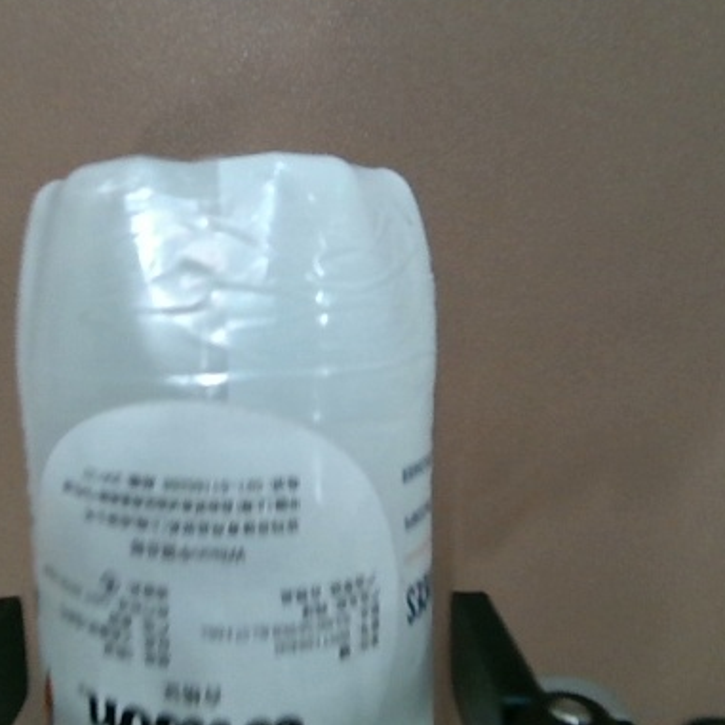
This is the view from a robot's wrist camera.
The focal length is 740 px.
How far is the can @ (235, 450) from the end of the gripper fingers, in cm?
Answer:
Approx. 6.5 centimeters
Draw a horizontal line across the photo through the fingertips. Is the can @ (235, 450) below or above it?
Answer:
Above
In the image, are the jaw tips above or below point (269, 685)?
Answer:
Above
